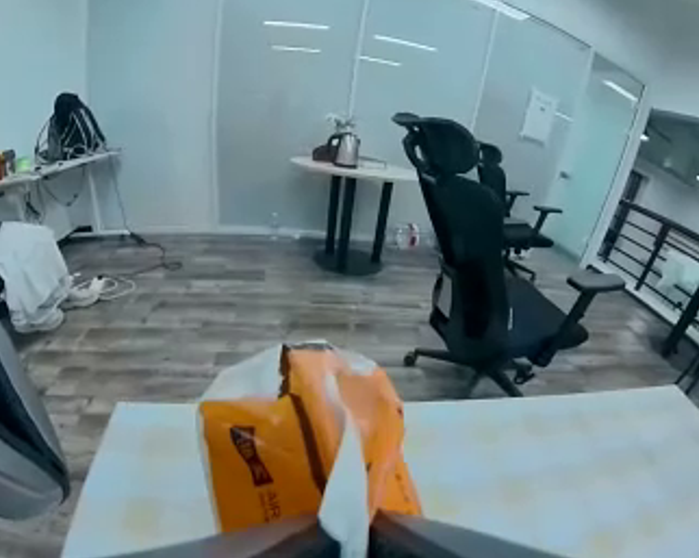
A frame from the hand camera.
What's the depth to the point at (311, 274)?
7.8ft or so.
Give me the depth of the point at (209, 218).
Close to 9.4ft.
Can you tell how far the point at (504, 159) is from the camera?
That's 10.0ft.
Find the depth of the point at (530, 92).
It's about 9.2ft away.
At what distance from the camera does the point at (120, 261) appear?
About 7.4ft from the camera.
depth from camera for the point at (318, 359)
Maybe 0.4ft.
